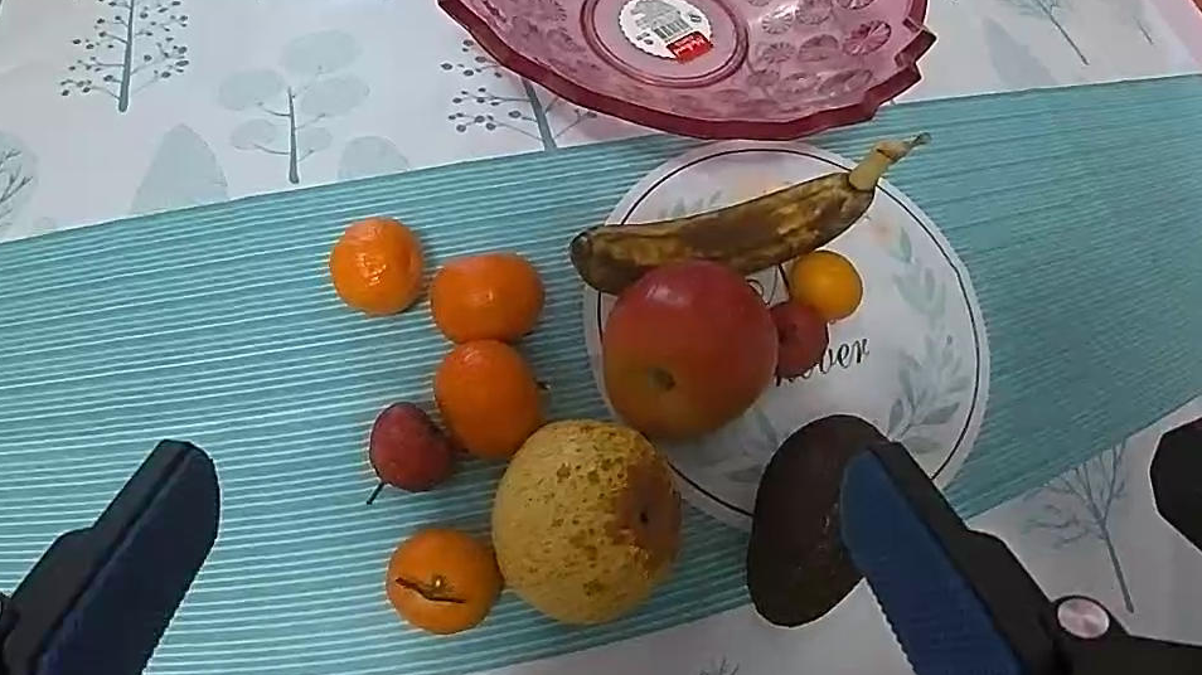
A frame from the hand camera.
### Seen from the camera, in which direction would pushing the dark avocado at (805,540) sideways never bring it nearer to the yellow pear at (587,521): left or right?
right

### In a right-to-left scan of the image, is the dark avocado at (805,540) met after or before the midpoint?
before

